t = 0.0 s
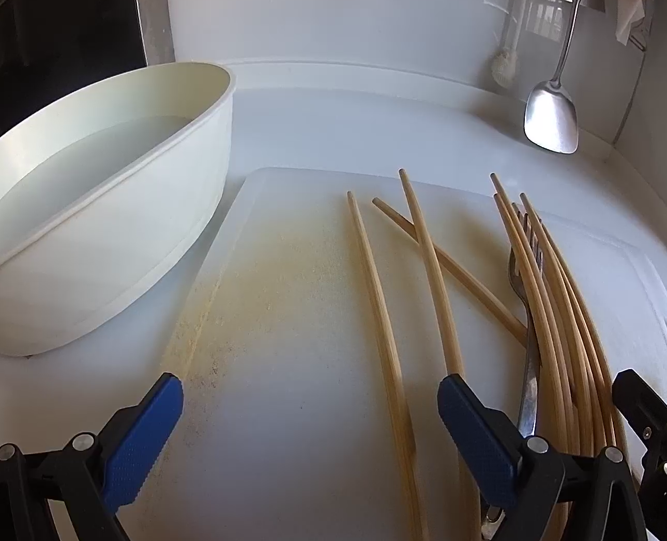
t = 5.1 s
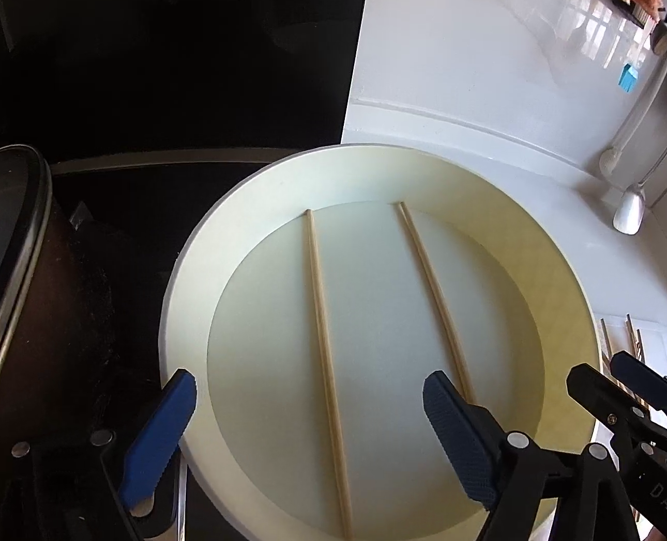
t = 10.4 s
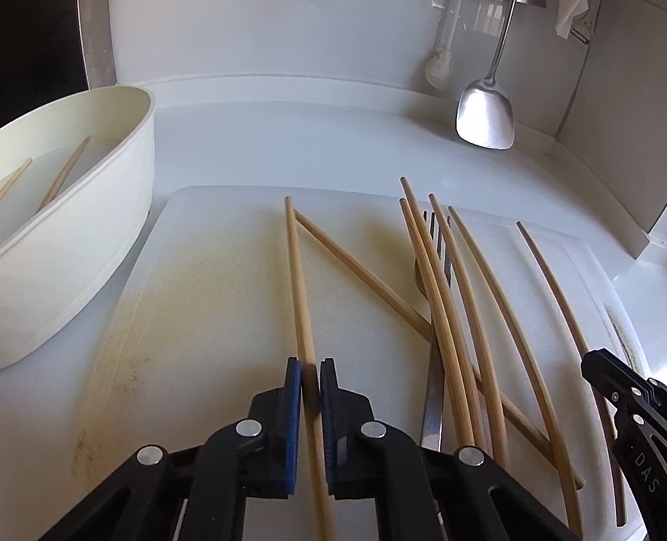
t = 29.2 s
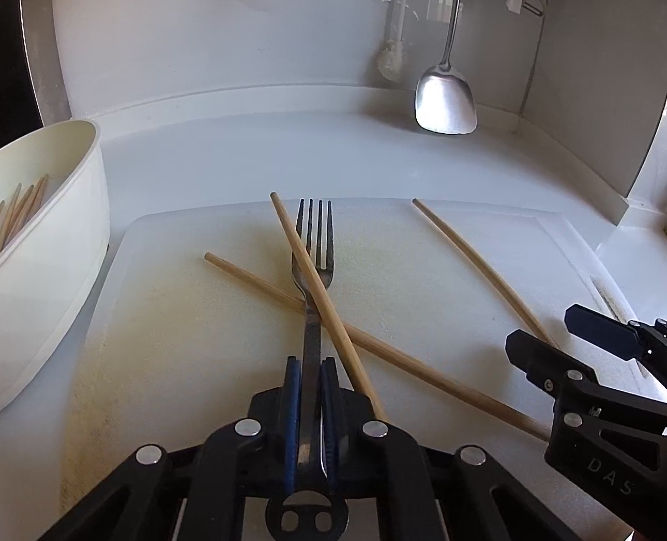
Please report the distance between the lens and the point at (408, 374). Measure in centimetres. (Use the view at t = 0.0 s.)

12.1

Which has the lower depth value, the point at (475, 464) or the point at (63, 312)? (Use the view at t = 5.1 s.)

point at (475, 464)

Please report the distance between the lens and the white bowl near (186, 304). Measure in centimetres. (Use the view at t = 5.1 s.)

16.0

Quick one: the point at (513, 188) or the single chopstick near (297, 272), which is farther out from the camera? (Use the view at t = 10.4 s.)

point at (513, 188)

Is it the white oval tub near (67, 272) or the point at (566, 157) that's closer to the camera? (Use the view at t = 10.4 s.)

white oval tub near (67, 272)

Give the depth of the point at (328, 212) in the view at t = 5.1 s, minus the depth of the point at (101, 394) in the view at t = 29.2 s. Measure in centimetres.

15.0

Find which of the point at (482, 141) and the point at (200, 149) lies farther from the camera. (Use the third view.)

point at (482, 141)

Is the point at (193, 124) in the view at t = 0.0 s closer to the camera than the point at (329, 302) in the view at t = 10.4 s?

yes

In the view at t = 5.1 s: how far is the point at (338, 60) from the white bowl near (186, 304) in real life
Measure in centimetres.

23.7

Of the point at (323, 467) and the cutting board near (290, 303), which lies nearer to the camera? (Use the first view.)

point at (323, 467)

